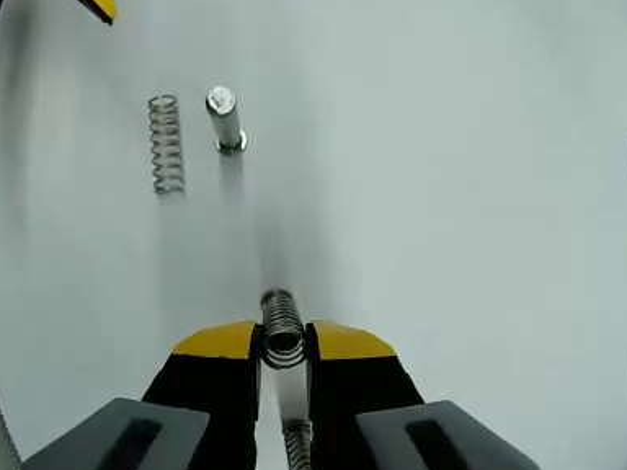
**Can you tell if the spot at 392,229 is more than 0.3 metres away from the camera?**
No

**More than 0.1 metres between the camera and the spot at 165,173?**
Yes

**Depth reading at the spot at 301,186? In metres, please.**
0.177 metres

**How far is the spot at 340,74 from me, looking through this camera? In metres, please.**
0.182 metres

